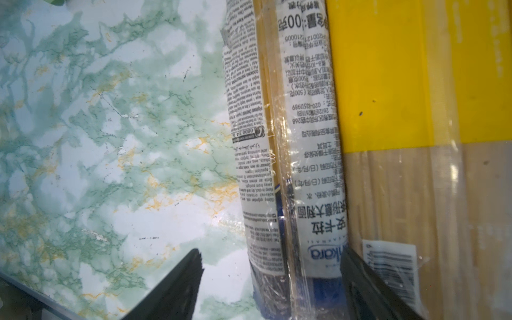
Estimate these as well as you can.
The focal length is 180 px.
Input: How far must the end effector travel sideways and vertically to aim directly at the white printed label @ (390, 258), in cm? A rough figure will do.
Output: right by 7; up by 0
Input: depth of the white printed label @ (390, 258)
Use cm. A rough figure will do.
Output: 9
